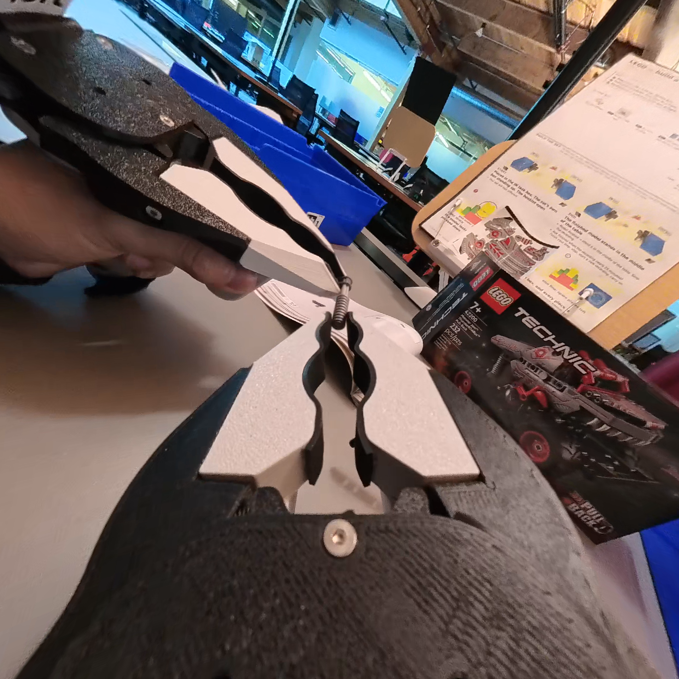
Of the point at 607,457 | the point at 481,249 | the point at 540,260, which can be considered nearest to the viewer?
the point at 607,457

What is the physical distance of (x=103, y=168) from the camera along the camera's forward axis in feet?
0.324

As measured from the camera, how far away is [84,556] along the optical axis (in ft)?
0.342

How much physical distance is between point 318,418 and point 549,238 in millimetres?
494

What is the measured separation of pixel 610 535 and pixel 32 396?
1.506ft

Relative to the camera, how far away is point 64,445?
0.123 m

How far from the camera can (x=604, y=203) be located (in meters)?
0.406

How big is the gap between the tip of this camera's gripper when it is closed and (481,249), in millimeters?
380

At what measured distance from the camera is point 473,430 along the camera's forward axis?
0.073 metres

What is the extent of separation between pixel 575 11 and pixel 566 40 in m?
0.298

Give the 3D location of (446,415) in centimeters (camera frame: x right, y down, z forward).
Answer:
(2.9, 2.1, 7.8)

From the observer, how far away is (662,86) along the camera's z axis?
1.427 feet

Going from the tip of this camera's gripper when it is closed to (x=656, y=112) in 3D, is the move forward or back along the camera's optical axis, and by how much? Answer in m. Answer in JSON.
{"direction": "forward", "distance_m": 0.271}

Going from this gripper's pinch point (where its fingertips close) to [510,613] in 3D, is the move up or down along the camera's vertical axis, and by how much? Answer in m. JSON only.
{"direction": "down", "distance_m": 0.054}

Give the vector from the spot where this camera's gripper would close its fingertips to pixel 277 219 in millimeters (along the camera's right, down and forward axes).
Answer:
(-34, -52, 6)

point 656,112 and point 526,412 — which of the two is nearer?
point 526,412

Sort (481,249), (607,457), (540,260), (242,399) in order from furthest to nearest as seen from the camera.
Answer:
(481,249) > (540,260) > (607,457) > (242,399)

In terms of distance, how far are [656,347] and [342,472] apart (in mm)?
4268

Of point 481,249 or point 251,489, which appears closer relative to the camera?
point 251,489

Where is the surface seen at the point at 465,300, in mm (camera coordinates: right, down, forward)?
(155, -48, 350)

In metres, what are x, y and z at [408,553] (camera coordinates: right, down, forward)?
(0.012, 0.036, 0.048)

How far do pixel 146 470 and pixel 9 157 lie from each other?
140mm

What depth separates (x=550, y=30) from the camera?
4.060m

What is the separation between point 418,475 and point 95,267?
210mm

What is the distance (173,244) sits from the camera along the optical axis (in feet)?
0.429

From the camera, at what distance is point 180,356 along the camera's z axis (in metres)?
0.185

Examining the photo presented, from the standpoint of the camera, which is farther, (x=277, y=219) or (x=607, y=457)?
(x=607, y=457)
